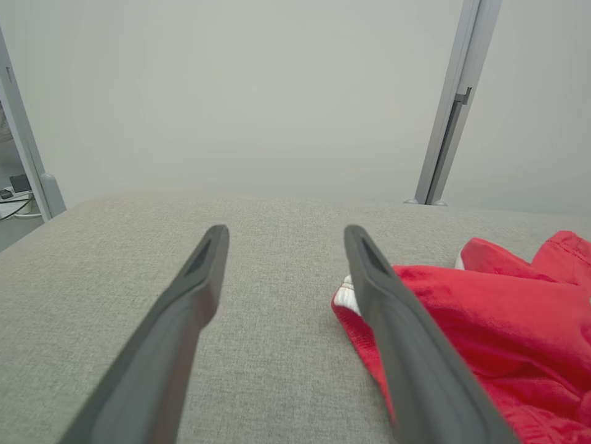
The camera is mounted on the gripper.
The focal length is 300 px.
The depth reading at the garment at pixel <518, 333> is 16.9 cm.
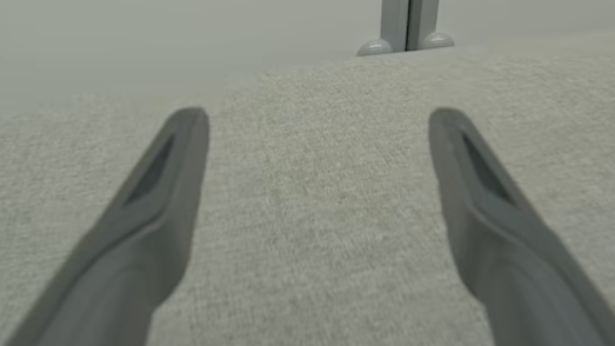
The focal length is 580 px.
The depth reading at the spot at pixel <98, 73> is 55.3 cm.
